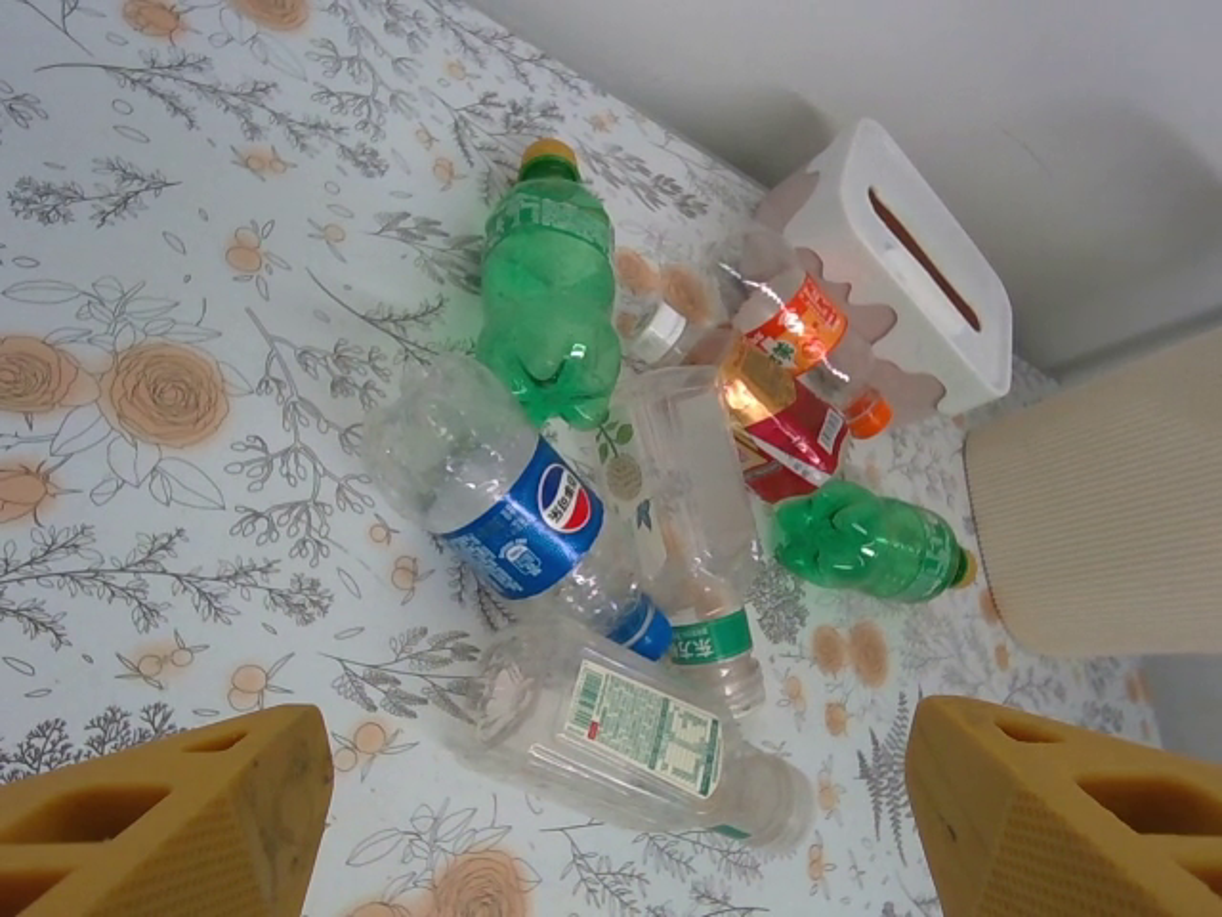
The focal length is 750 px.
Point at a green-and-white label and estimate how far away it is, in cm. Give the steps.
Pixel: (663, 736)
Edges: (630, 766), (663, 691)
Size in the image = sqrt((663 - 630)^2 + (766 - 691)^2) = 82 px
Actual size: about 3.0 cm
Distance = focal length * actual size / size in the image = 750 * 3.0 / 82 = 27.4 cm
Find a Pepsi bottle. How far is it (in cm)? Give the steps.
Pixel: (455, 457)
Edges: (474, 566), (575, 474)
Size in the image = sqrt((575 - 474)^2 + (566 - 474)^2) = 137 px
Actual size: about 5.2 cm
Distance = focal length * actual size / size in the image = 750 * 5.2 / 137 = 28.5 cm
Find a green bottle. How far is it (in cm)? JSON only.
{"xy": [548, 342], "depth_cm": 30.0}
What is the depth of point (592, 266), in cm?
32.9
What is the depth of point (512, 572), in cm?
28.3
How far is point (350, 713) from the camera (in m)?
0.271
